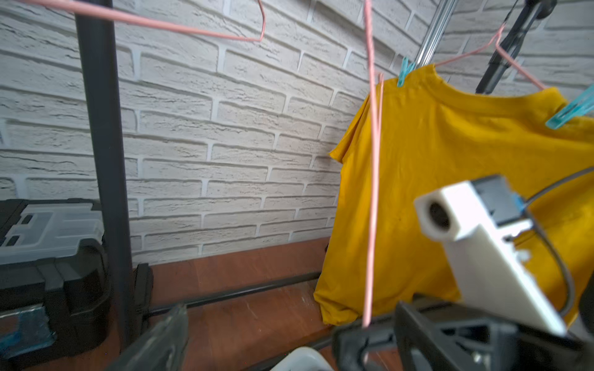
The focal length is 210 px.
Q1. If the gripper were to line up with the yellow t-shirt located at (x=454, y=137), would it shift left or right? Answer in a sentence.
A1. Pretty sure it's right.

Q2. The yellow t-shirt located at (x=454, y=137) — how far ahead of the fingertips along the approach axis? Tell me briefly.
A2. About 28.2 centimetres along the axis.

